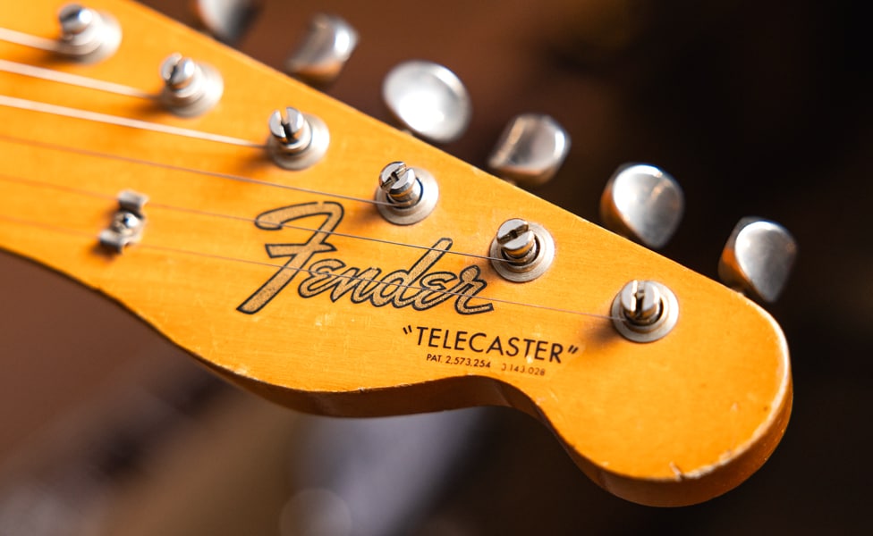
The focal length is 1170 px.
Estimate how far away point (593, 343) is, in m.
0.203
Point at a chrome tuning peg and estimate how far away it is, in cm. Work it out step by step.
Pixel: (428, 100)
Endpoints: (388, 72), (466, 129)
Apparent size = √((466 − 388)² + (129 − 72)²) = 97 px
Physical size ≈ 1.9 cm
Distance = focal length × physical size / apparent size = 1170 × 1.9 / 97 = 22.9 cm
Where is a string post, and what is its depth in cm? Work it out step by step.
Pixel: (645, 311)
Endpoints: (613, 314), (678, 306)
Apparent size = √((678 − 613)² + (314 − 306)²) = 65 px
Physical size ≈ 1.1 cm
Distance = focal length × physical size / apparent size = 1170 × 1.1 / 65 = 19.8 cm
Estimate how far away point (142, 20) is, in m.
0.247
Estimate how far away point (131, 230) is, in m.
0.229
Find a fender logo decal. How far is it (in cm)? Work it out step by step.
Pixel: (360, 280)
Endpoints: (267, 251), (493, 305)
Apparent size = √((493 − 267)² + (305 − 251)²) = 232 px
Physical size ≈ 4.2 cm
Distance = focal length × physical size / apparent size = 1170 × 4.2 / 232 = 21.2 cm
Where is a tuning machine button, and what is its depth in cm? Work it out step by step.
Pixel: (642, 205)
Endpoints: (608, 181), (676, 227)
Apparent size = √((676 − 608)² + (227 − 181)²) = 82 px
Physical size ≈ 1.5 cm
Distance = focal length × physical size / apparent size = 1170 × 1.5 / 82 = 21.4 cm
